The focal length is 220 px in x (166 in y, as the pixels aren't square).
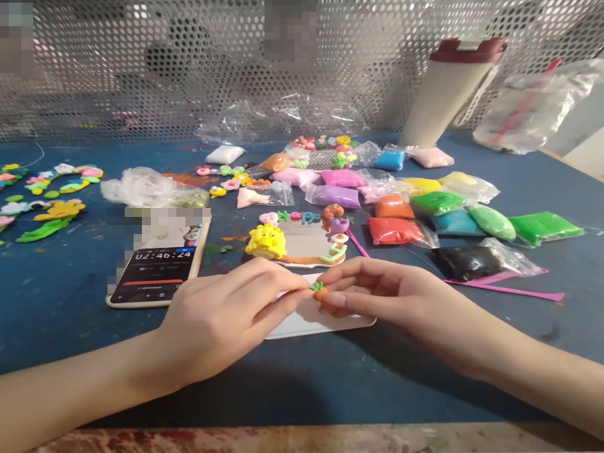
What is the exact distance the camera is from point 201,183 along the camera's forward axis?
14.32 inches

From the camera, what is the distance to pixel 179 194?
29.3 centimetres

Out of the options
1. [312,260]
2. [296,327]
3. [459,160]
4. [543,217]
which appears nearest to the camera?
[296,327]

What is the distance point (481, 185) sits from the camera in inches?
13.37

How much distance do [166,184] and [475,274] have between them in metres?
0.401

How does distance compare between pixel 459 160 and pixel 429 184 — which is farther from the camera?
pixel 459 160

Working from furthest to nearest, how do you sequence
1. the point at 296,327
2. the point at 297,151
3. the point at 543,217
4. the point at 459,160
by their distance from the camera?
the point at 459,160 > the point at 297,151 > the point at 543,217 > the point at 296,327

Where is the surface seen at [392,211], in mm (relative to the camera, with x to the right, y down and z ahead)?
(115, -25, 288)

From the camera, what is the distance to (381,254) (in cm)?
26.2

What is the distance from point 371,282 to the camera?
0.605ft

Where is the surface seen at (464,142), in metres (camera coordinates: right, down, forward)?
(0.338, -0.232, 0.491)

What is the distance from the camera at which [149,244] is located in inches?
9.54

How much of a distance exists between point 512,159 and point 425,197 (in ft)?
1.047

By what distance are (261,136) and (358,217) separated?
34.1 cm

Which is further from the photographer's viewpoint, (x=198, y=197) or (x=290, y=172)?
(x=290, y=172)

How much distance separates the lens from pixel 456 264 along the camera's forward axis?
0.231 meters

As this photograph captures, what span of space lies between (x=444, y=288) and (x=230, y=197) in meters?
0.297

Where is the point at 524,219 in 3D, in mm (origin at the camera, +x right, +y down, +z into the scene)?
(268, -11, 283)

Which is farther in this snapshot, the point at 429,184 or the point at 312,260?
the point at 429,184

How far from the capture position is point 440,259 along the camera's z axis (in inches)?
9.61

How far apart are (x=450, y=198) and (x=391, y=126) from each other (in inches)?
14.59

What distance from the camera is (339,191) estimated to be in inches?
12.39

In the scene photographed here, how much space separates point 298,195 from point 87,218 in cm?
30.3
